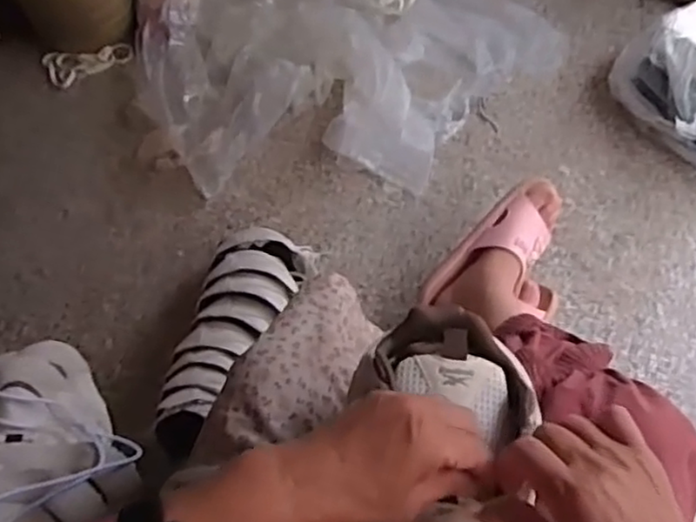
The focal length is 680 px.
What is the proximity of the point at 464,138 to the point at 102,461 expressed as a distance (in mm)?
775

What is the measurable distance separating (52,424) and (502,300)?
52.8 cm

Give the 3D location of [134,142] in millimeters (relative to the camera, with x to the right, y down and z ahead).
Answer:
(-349, -194, 1137)

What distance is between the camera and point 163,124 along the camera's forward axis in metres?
1.148

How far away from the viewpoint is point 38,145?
46.35 inches

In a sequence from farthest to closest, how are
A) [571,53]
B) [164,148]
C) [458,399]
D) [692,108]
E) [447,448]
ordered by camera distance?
[571,53]
[164,148]
[692,108]
[458,399]
[447,448]

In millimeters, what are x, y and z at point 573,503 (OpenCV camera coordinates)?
(118, 127, 345)

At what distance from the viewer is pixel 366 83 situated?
3.693 feet

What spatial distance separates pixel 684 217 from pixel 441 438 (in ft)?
2.742

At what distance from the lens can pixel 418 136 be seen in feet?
3.698

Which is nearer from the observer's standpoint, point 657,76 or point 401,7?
point 657,76

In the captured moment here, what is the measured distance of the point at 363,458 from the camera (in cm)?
35.0

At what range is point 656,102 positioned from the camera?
1.083 m

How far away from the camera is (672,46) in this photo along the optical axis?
1017 mm

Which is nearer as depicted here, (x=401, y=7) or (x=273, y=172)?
(x=273, y=172)

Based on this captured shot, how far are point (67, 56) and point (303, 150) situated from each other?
46.9cm

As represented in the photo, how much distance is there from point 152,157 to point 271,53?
27.9 centimetres

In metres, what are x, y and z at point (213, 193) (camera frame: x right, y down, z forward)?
(-0.213, -0.107, 1.098)

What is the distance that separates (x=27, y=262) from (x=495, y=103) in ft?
2.640

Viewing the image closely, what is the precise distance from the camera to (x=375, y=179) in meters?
1.115

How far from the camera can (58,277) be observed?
103.6 centimetres

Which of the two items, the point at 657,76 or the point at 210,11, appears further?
the point at 210,11

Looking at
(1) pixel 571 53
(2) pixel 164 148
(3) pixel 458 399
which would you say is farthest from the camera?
(1) pixel 571 53
